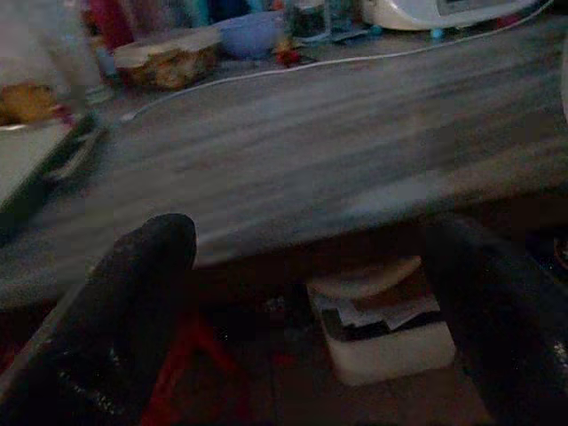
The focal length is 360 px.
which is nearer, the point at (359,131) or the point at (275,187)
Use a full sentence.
Between the point at (275,187) and the point at (359,131), the nearer to the camera turns out to be the point at (275,187).

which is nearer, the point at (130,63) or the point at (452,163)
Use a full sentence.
Between the point at (452,163) and the point at (130,63), the nearer to the camera turns out to be the point at (452,163).

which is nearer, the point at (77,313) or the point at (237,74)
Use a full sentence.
Between the point at (237,74) and the point at (77,313), the nearer to the camera turns out to be the point at (77,313).

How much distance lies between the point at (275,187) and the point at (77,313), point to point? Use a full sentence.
The 3D distance between the point at (275,187) and the point at (77,313) comes to 20.9 cm.

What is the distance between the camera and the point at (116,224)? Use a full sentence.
The photo places the point at (116,224) at a depth of 25.9 cm.

